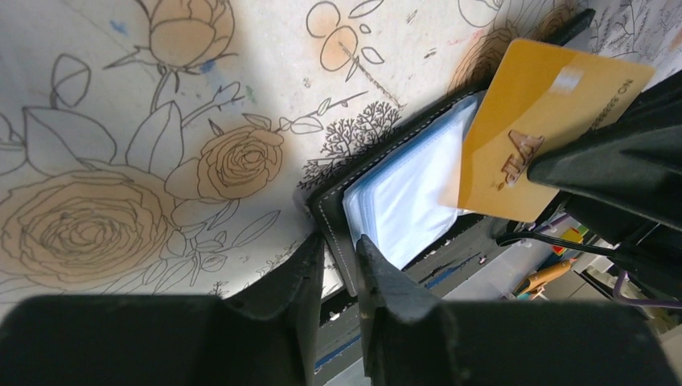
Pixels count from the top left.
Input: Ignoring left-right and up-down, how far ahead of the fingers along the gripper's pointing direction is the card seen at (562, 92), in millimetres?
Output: 35 mm
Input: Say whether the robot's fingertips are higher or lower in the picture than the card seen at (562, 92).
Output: Lower
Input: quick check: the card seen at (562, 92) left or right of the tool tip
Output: Right
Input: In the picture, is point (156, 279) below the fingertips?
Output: Yes
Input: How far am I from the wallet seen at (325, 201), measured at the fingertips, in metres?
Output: 0.027 m
